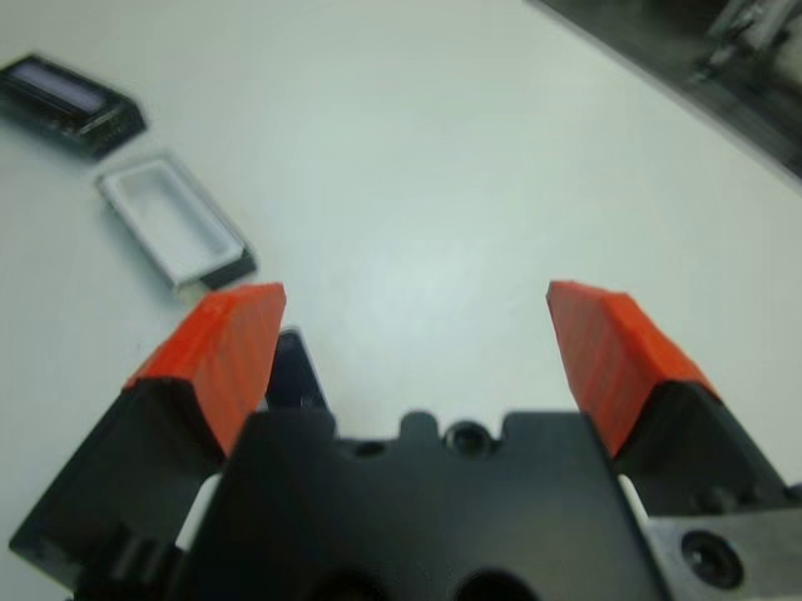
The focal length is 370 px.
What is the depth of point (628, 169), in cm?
34.9
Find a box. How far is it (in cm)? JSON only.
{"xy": [176, 229], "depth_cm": 22.9}
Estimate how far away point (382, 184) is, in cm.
29.1
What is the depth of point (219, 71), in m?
0.33
